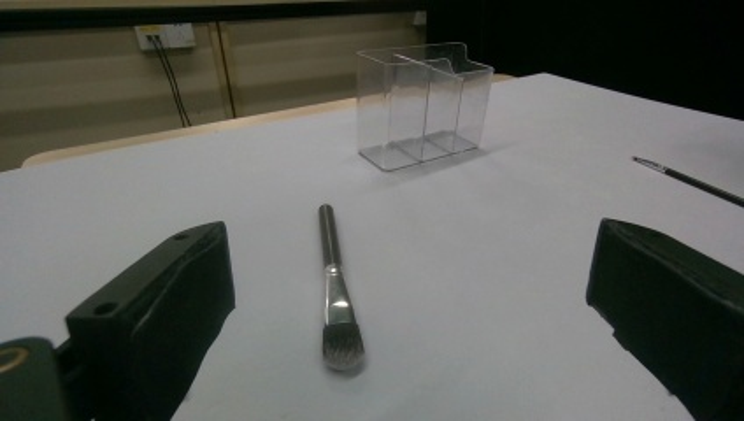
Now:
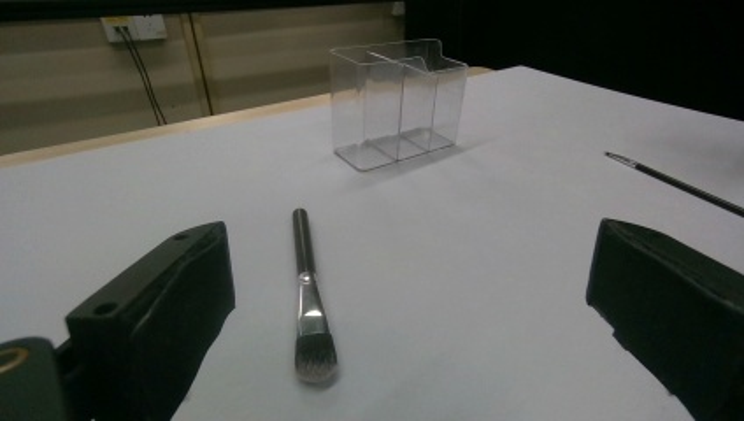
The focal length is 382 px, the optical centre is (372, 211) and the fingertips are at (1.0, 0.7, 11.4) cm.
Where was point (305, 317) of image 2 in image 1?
[332, 307]
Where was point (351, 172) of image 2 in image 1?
[376, 172]
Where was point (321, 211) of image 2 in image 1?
[346, 208]
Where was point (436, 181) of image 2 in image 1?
[460, 182]
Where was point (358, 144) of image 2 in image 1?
[383, 146]
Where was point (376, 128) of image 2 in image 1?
[401, 131]
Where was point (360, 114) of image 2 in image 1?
[386, 117]
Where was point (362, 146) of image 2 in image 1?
[386, 147]
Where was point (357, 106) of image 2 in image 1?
[382, 108]
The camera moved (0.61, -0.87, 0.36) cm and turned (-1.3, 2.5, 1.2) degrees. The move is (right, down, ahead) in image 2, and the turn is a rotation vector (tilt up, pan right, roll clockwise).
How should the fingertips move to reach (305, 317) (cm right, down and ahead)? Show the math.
Same point in image 1: (332, 307)
Lens distortion: small
Without the rotation = (332, 307) rotated by (1.3, -2.5, -1.2) degrees = (317, 299)
Disparity in y = 299 - 317 = -18 px
Pixels from centre = 299 - 211 = 88 px
Depth = (focal length * move down - pixels from centre * move ahead) / disparity = (382 * (-0.87) - 88 * 0.36) / (-18) = (-332.34 - 31.68) / (-18) = -364.02 / (-18) = 20.2 cm
Right of the camera = (x - centre x) * depth / focal length = (305 - 372) * 20.2 / 382 = -3.5 cm
Down from the camera = (y - centre y) * depth / focal length = (317 - 211) * 20.2 / 382 = 5.6 cm
From the fingertips = (right, down, depth) - fingertips = (-3.5, 5.6, 20.2) - (1.0, 0.7, 11.4) = (-4.5, 4.9, 8.8) cm
Would closing now pinch that exact spot? no
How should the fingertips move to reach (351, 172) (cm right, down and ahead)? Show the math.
Same point in image 1: (376, 172)
Lens distortion: small
Without the rotation = (376, 172) rotated by (1.3, -2.5, -1.2) degrees = (358, 163)
Disparity in y = 163 - 172 = -9 px, too small to triangulate
Depth by eye: about 36.4 cm
Right of the camera = (x - centre x) * depth / focal length = (351 - 372) * 36.4 / 382 = -2.0 cm
Down from the camera = (y - centre y) * depth / focal length = (172 - 211) * 36.4 / 382 = -3.7 cm
From the fingertips = (right, down, depth) - fingertips = (-2.0, -3.7, 36.4) - (1.0, 0.7, 11.4) = (-3.0, -4.4, 25.0) cm
Would closing now pinch that exact spot? no
